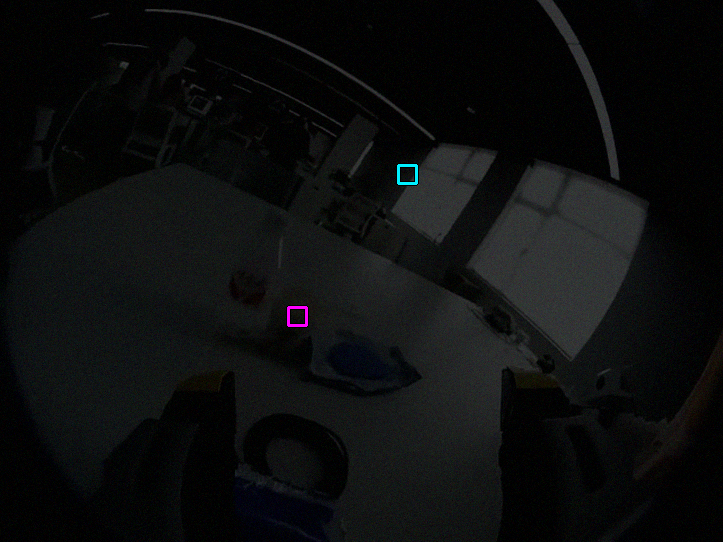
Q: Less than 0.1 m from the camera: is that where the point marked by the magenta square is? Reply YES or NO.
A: NO
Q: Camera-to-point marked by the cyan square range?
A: 4.66 m
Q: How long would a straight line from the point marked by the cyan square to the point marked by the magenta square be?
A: 4.91 m
